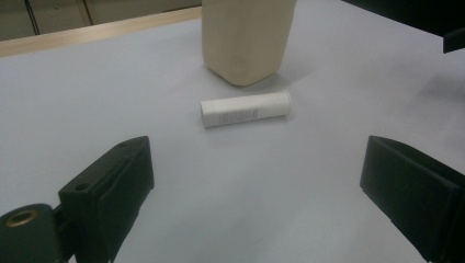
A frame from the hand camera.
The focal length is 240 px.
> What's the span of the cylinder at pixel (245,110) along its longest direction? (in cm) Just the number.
8.8
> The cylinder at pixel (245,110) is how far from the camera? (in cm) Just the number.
22.5
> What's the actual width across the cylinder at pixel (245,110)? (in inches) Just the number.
0.9
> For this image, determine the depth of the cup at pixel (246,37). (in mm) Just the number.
228
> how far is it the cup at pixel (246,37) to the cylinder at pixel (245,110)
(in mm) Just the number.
70
